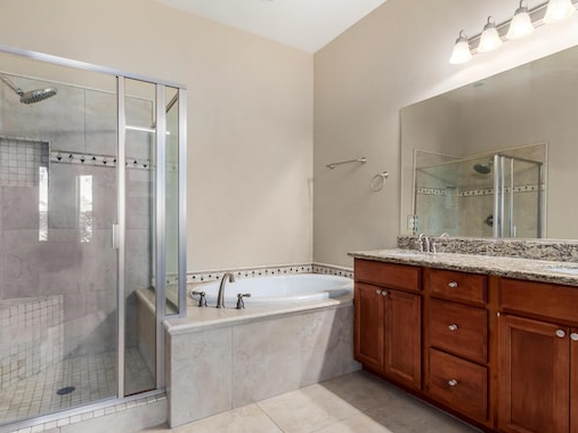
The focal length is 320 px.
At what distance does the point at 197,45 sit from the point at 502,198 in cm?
263

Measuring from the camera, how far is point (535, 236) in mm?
1842

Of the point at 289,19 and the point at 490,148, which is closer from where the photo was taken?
the point at 490,148

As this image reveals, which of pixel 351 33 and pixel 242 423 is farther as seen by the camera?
pixel 351 33

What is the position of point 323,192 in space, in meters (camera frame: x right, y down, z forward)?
(0.34, -0.25, 3.31)

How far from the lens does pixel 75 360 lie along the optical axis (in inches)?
76.3

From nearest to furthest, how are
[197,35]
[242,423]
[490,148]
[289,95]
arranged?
[242,423]
[490,148]
[197,35]
[289,95]

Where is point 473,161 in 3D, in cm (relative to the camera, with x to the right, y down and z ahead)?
(120, -36, 215)

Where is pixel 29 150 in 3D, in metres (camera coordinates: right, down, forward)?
(-1.69, -0.42, 2.02)

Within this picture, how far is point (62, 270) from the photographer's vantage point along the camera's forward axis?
2.10 meters

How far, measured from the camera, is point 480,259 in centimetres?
186

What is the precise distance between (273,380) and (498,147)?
6.55ft

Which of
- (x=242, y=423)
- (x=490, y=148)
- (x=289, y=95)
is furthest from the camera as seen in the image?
(x=289, y=95)

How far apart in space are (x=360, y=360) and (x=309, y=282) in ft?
3.20

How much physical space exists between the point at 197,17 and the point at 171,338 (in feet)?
8.61

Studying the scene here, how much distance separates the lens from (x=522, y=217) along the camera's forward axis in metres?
1.90

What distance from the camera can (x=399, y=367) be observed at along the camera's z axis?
193cm

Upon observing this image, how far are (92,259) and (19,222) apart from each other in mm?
476

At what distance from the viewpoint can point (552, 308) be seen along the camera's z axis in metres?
1.31

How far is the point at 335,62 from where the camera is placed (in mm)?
3182

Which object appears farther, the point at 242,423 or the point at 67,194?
the point at 67,194

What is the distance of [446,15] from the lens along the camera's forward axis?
2.31 m

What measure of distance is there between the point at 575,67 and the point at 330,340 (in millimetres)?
2063
